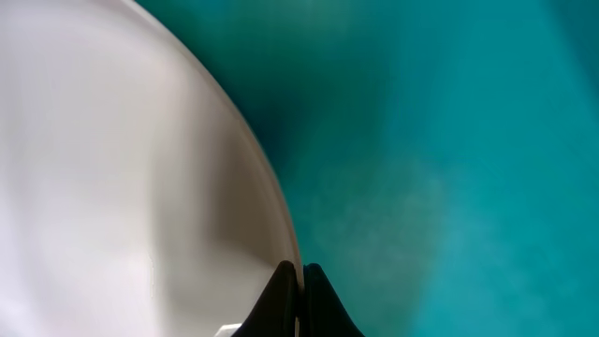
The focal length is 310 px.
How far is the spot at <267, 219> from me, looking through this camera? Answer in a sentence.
Relative to the camera, the spot at <267, 219> sits at a depth of 11 cm.
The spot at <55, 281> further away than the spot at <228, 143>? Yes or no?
yes
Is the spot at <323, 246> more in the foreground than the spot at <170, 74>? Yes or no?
no
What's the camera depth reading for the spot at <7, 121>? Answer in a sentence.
The distance from the camera to the spot at <7, 121> is 11 cm.
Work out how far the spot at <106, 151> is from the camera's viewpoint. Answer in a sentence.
The spot at <106, 151> is at a depth of 11 cm.
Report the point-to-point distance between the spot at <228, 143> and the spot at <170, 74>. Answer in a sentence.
The spot at <228, 143> and the spot at <170, 74> are 3 cm apart.
